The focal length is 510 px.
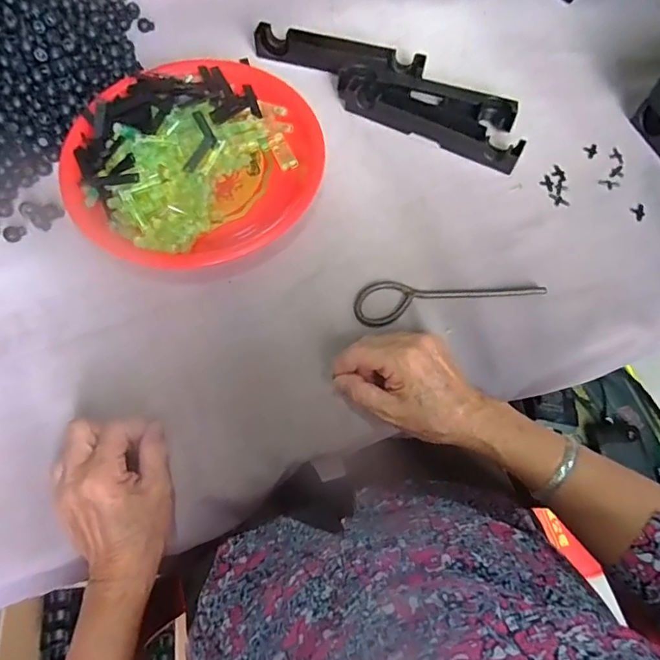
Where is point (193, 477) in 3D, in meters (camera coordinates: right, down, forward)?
(-0.109, 0.119, 0.408)

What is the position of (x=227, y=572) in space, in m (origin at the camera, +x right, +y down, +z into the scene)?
(-0.094, 0.222, 0.466)

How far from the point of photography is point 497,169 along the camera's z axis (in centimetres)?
53.1

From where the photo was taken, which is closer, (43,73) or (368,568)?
(368,568)

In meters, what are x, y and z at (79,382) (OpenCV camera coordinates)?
(-0.220, 0.046, 0.445)

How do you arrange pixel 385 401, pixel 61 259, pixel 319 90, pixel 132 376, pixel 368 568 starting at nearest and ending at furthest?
pixel 368 568 < pixel 385 401 < pixel 132 376 < pixel 61 259 < pixel 319 90

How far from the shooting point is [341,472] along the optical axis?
593 millimetres

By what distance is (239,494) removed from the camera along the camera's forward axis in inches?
16.14

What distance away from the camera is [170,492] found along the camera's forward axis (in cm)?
39.5

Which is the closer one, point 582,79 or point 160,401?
point 160,401

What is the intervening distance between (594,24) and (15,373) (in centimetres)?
77.6

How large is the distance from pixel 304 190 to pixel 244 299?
13.3 centimetres

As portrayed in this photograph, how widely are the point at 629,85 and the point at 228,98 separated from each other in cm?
47.4

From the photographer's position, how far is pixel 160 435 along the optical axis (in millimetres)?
417

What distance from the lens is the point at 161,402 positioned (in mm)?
431

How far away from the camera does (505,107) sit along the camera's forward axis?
1.776 feet

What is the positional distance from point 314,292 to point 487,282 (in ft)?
0.545

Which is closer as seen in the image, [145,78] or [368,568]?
[368,568]

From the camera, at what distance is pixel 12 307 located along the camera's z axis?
1.571 feet

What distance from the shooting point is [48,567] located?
41.2cm

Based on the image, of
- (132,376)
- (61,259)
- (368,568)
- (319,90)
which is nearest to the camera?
(368,568)

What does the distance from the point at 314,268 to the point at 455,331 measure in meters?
0.143
